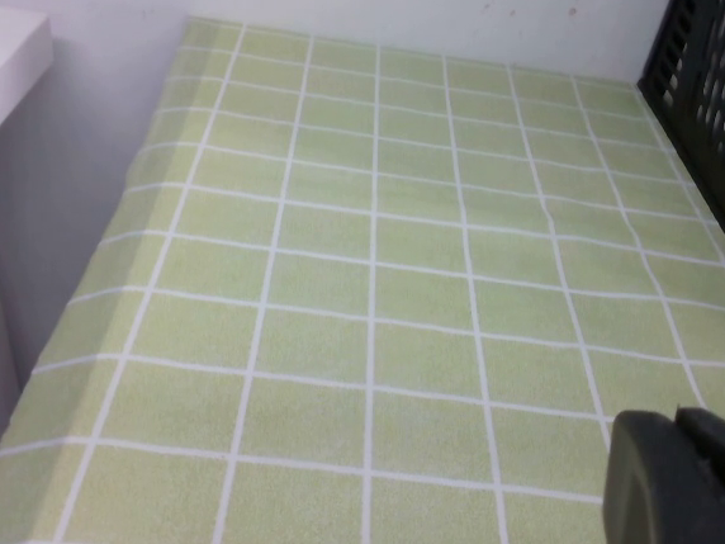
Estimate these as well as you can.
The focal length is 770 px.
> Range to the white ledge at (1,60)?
17.3 in
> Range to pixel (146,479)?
10.6 in
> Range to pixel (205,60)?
20.3 in
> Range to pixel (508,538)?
10.8 in
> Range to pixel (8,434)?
11.1 in
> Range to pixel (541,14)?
22.3 in
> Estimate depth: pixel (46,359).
12.2 in
